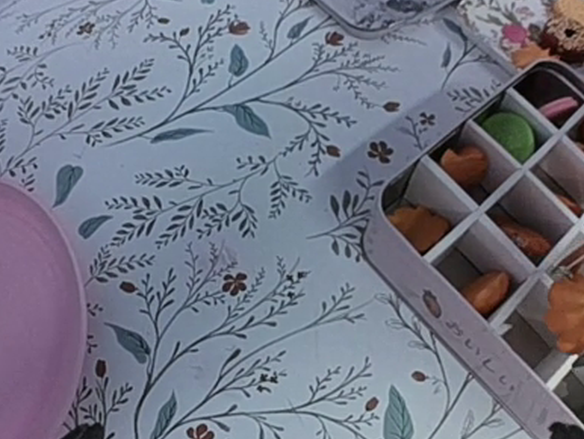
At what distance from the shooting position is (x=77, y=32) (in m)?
0.378

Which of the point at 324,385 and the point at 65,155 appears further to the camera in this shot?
the point at 65,155

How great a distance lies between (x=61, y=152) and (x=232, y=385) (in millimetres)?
195

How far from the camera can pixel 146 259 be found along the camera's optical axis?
0.301 m

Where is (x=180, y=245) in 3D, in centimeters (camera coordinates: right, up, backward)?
(-6.7, -1.6, -30.5)

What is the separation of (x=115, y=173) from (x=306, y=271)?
140 millimetres

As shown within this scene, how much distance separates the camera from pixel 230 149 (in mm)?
333

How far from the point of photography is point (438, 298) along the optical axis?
253mm

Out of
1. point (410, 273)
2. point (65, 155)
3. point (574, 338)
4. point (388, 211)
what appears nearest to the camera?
point (574, 338)

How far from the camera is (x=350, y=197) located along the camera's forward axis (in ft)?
1.051

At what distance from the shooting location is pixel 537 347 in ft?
0.881

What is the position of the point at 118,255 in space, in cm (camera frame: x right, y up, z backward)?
(-10.5, -2.2, -30.2)

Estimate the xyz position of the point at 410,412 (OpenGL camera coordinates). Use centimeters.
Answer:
(6.4, -10.7, -26.6)

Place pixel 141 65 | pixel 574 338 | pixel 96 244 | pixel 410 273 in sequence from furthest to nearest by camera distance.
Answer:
1. pixel 141 65
2. pixel 96 244
3. pixel 410 273
4. pixel 574 338

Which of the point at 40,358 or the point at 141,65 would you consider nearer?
the point at 40,358

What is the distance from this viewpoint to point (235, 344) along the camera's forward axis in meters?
0.281

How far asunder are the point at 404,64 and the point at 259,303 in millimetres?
207

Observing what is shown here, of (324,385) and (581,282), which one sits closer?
(581,282)

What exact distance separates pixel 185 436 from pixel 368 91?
255 millimetres

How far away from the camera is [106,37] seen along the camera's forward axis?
375mm

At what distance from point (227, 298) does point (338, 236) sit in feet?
0.248

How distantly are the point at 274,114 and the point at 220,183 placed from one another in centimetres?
6.3

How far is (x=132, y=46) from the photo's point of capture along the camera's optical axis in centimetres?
37.1
